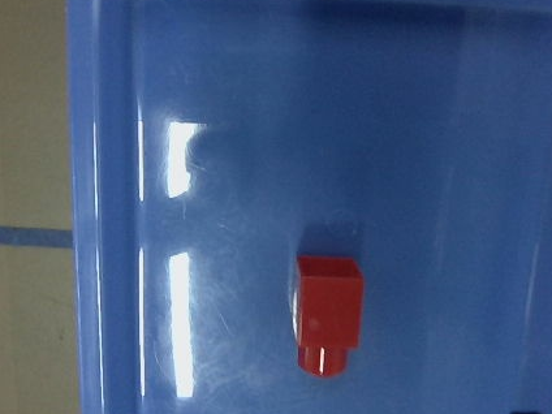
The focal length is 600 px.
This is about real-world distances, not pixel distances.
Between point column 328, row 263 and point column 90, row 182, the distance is 117 millimetres.
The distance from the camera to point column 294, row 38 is 270 millimetres.
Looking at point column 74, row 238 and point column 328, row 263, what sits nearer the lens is point column 74, row 238.
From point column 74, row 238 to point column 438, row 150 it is 170 millimetres.
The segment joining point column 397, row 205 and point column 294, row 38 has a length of 93 millimetres.
